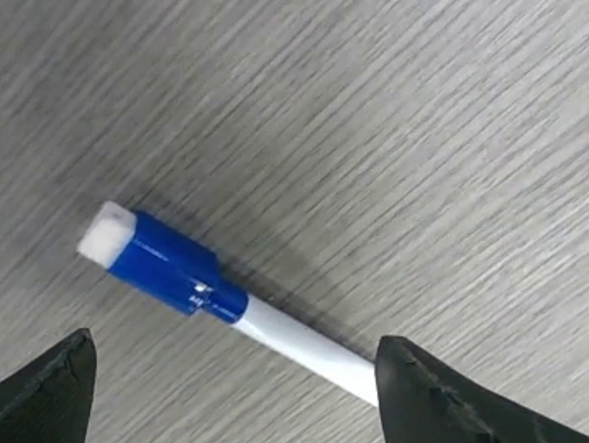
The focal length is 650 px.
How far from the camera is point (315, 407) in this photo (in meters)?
0.183

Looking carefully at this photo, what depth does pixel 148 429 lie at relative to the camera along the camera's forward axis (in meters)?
0.178

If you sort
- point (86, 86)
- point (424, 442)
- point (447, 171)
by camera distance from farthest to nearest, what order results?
point (447, 171)
point (86, 86)
point (424, 442)

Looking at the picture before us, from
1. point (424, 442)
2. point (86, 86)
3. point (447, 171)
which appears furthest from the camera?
point (447, 171)

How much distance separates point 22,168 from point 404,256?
3.64 inches

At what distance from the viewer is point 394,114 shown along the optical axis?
145mm

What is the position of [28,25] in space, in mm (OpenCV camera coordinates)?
(-52, -38, 126)

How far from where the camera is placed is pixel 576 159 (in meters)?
0.156

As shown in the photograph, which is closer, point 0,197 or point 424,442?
point 424,442

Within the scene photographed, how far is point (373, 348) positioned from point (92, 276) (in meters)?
0.077

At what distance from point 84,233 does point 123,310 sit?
23mm

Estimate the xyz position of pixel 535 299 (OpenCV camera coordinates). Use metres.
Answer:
(0.064, 0.021, 0.175)

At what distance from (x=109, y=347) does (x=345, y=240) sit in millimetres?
67

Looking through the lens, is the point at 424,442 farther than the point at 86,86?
No

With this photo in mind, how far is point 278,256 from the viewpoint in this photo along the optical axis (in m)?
0.158

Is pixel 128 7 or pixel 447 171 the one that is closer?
pixel 128 7

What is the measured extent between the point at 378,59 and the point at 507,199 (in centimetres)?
4.9

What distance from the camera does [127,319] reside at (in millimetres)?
160

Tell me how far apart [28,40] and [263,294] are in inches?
3.10

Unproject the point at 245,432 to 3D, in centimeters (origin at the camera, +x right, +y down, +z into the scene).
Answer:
(-1.4, 6.1, 18.4)

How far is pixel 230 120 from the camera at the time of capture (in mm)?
140

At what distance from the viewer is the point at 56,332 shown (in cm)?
15.9

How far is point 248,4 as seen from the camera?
0.426 feet
